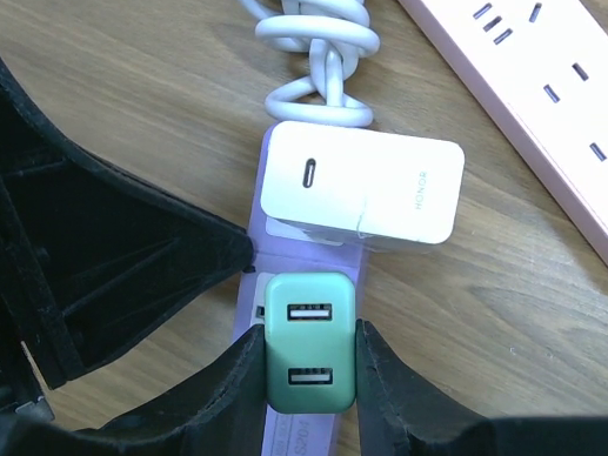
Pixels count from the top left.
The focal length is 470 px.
(1) Which is closer to the camera if you compare the white charger and the purple power strip?
Solution: The white charger.
(2) what depth is the green USB plug at
In cm, please. No need to be exact.
Solution: Approximately 13 centimetres.
(3) How long is the green USB plug, as best you can tell, in cm? No need to be exact.
Solution: Approximately 4 centimetres.
(4) Determine whether the green USB plug is narrower than 4 centimetres. (Y/N)
Solution: Y.
